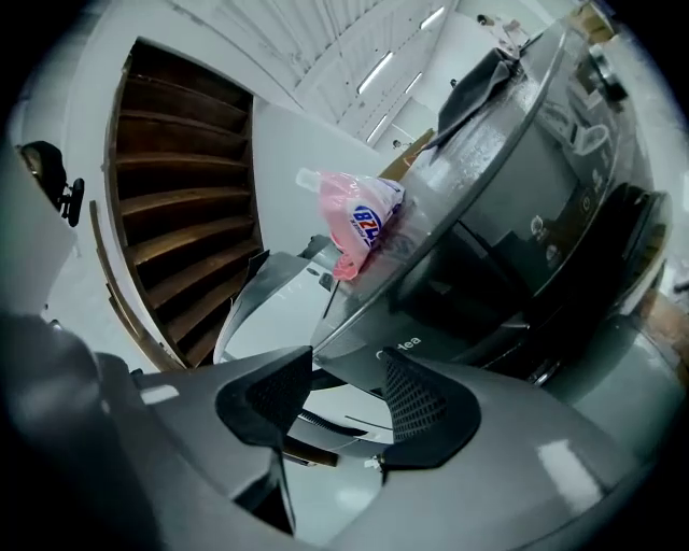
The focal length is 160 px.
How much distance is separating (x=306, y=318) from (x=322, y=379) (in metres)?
0.175

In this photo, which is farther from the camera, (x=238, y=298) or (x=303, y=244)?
(x=303, y=244)

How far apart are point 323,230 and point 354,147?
0.832m

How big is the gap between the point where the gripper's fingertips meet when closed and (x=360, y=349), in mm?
44

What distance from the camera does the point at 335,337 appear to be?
5.62 inches

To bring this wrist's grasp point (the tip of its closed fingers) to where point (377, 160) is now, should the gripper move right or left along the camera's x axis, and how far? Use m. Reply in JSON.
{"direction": "right", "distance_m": 0.293}

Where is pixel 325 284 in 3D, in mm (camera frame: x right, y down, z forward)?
(-70, 51, 558)

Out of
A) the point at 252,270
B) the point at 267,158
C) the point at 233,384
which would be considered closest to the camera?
the point at 233,384

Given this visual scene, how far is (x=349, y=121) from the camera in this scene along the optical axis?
3.221m

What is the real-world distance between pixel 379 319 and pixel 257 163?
184.8cm

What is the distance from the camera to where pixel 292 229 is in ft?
5.118

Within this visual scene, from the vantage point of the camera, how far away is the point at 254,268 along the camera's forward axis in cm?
57.6

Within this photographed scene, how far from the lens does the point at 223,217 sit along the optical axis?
47.80 inches

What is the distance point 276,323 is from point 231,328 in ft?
0.479

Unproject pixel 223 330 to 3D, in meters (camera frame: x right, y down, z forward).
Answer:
(-0.387, 0.193, 0.425)

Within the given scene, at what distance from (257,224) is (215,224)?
18.60 inches

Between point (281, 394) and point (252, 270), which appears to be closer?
point (281, 394)

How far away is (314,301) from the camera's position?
456 millimetres

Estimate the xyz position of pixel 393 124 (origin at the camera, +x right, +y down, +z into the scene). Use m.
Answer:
(1.766, -5.417, 4.707)

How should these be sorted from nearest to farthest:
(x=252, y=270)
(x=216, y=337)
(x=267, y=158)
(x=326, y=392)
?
(x=326, y=392) < (x=252, y=270) < (x=216, y=337) < (x=267, y=158)

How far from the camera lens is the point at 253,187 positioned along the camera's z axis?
1.392m

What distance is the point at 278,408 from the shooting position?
0.202 ft

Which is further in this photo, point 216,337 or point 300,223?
point 300,223

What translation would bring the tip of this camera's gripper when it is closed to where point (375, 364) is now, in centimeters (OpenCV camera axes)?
(3.6, 4.2, 4.2)

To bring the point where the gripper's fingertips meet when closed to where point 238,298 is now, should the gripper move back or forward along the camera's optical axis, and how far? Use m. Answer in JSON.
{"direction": "forward", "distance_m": 0.339}

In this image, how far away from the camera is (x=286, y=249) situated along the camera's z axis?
164.1 cm

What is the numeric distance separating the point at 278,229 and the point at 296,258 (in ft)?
3.676
